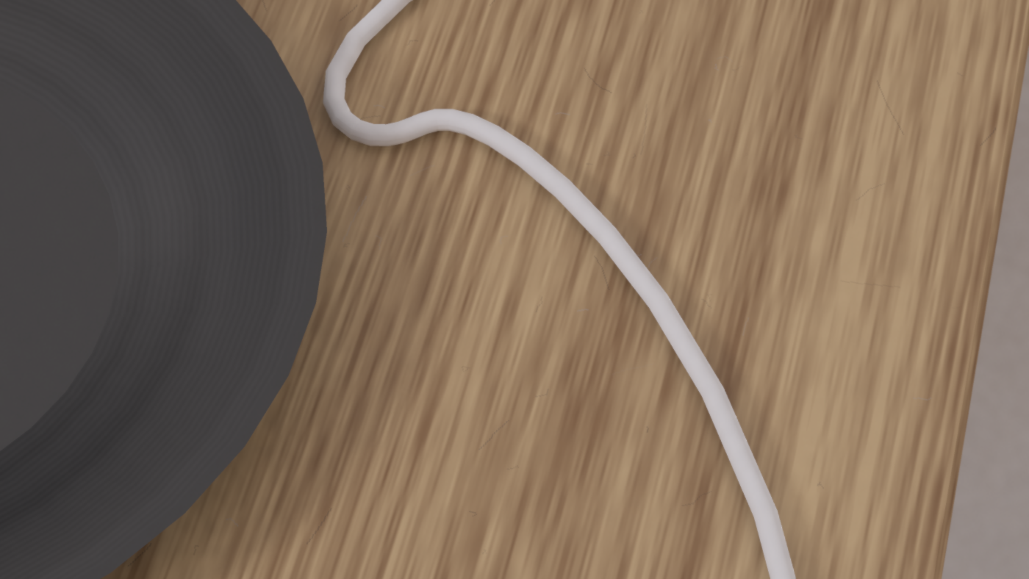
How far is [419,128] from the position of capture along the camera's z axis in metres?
0.658

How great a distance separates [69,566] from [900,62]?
0.268m

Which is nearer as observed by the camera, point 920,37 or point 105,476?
point 105,476

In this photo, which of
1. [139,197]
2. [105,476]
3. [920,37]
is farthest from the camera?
[920,37]

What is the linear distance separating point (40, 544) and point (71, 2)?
0.170 m

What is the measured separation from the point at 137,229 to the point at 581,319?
0.116 meters

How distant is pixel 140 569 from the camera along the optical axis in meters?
0.583

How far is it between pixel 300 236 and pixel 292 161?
2.5cm

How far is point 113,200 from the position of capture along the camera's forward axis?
642 mm

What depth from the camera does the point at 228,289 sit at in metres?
0.614

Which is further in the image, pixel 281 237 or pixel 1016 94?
pixel 1016 94

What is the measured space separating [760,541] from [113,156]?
0.646 ft

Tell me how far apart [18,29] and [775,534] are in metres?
0.248

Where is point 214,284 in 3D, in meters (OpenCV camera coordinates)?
(-0.074, -0.001, 0.616)

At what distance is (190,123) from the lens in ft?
2.123

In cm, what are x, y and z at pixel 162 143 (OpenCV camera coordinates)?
(-9.1, -3.8, 64.7)

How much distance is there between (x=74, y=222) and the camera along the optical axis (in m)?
0.638

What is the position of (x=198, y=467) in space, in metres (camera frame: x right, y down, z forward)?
(-0.073, 0.041, 0.576)

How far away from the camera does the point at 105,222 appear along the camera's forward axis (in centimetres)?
63.8

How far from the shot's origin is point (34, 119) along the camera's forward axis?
2.159ft

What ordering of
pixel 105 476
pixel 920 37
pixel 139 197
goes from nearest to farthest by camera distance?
pixel 105 476 < pixel 139 197 < pixel 920 37

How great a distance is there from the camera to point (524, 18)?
0.687m
